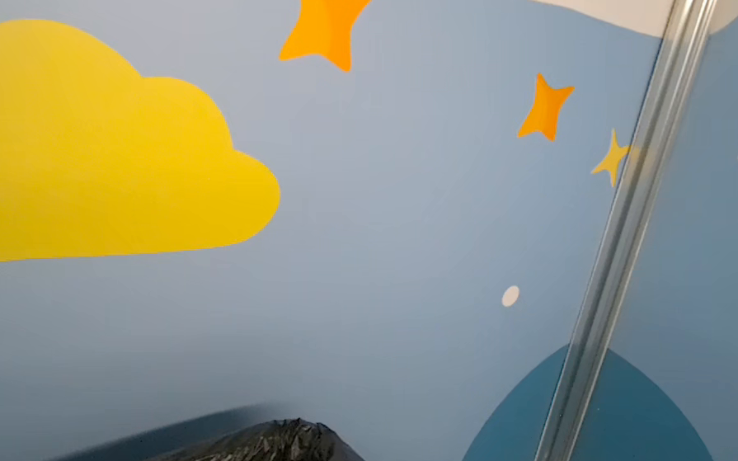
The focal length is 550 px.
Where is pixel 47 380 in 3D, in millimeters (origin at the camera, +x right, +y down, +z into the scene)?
(-199, 88, 345)

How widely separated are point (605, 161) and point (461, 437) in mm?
334

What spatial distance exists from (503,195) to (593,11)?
0.575 feet

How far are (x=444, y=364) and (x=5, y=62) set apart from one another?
0.435 meters

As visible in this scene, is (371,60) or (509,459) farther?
(509,459)

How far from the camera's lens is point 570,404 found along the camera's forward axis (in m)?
0.725

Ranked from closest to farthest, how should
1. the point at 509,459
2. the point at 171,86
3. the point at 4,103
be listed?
the point at 4,103, the point at 171,86, the point at 509,459

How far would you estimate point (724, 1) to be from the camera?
582 mm

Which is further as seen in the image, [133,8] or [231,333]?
[231,333]

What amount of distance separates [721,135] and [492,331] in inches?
12.31

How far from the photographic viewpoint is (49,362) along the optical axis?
34.2cm

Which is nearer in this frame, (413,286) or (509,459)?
(413,286)

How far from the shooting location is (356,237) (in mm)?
445

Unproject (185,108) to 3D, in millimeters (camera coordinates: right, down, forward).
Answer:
(-109, -66, 340)

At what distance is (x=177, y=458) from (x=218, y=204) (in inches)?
5.92

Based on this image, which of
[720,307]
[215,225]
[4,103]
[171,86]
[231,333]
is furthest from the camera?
[720,307]

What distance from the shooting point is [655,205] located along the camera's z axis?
0.646 meters

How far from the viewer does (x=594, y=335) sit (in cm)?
69.5

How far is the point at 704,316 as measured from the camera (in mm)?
606

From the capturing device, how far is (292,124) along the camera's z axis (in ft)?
1.249

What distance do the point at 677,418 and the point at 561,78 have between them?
0.403 m

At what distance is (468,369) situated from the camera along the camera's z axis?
0.595 metres

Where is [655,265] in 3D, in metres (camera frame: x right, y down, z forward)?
(0.342, 0.042, 0.648)
